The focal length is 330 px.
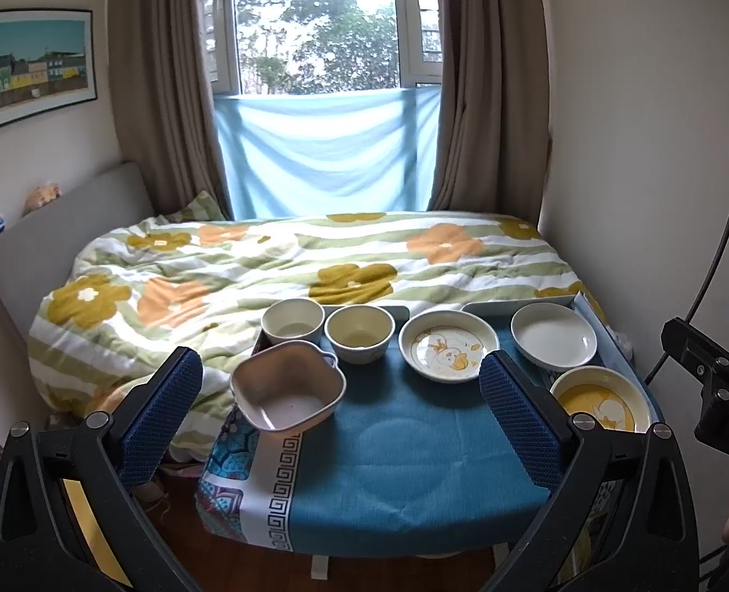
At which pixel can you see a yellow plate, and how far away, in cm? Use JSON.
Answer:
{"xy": [594, 400], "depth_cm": 41.7}

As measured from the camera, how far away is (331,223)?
4.480 feet

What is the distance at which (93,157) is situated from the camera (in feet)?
3.536

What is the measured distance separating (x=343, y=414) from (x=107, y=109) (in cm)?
178.0

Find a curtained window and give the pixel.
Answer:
(320, 37)

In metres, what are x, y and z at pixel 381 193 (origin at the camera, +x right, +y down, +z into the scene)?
(0.092, -0.539, 1.676)

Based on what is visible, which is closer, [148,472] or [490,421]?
[148,472]

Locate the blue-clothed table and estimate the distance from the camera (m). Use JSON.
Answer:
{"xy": [411, 464], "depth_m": 0.390}

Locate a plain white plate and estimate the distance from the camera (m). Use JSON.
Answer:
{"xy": [553, 334], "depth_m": 0.563}

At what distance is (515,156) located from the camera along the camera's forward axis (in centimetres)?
135.7

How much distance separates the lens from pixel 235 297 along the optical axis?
99.0 cm

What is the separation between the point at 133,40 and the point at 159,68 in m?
0.245

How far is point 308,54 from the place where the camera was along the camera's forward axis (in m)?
1.295

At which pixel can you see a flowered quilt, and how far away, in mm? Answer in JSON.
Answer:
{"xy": [288, 272], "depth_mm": 1095}

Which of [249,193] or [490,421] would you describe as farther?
[249,193]

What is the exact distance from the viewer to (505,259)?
113.7 cm

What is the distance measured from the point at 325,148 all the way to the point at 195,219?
78.5 centimetres

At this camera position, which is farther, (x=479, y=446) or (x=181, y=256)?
(x=181, y=256)

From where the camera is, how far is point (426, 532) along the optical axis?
12.19 inches

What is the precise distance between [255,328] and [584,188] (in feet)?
4.248

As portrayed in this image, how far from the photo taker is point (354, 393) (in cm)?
49.4

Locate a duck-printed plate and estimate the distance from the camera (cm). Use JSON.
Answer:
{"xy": [448, 345], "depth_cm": 56.4}

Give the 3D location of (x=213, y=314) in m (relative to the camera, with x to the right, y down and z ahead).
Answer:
(-0.452, 0.065, 0.921)
